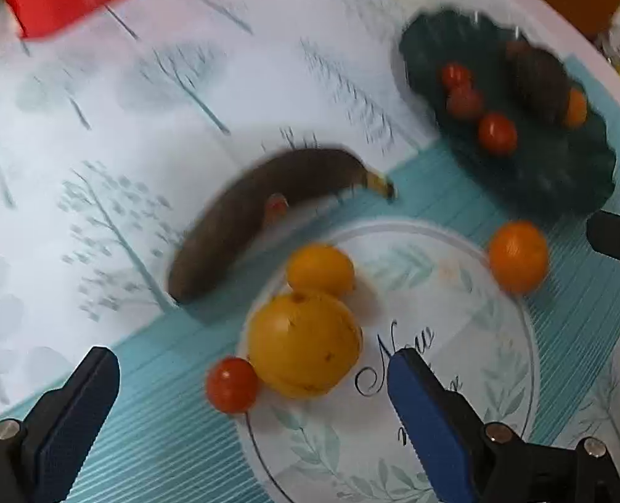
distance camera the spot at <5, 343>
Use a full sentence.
The depth of the spot at <5, 343> is 17.6 cm.

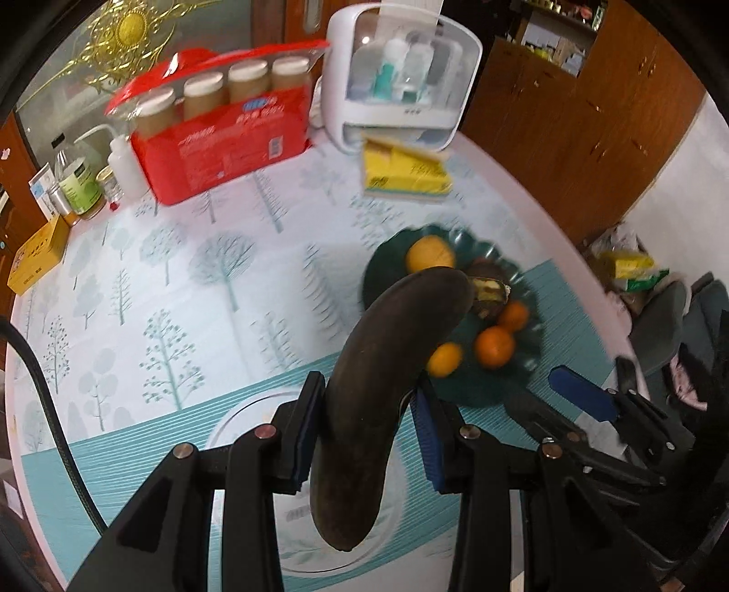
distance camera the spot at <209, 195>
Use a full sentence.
The depth of the spot at <209, 195> is 37.3 cm.

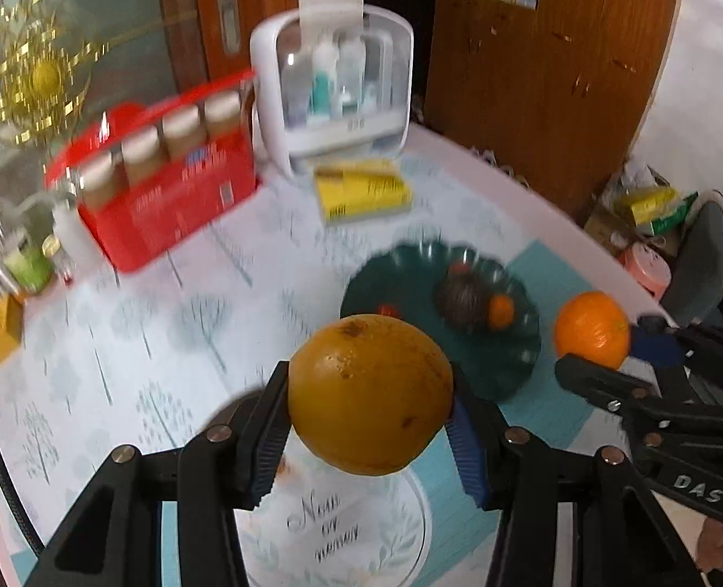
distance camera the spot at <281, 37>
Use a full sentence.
The depth of the spot at <281, 37> is 36.7 cm.

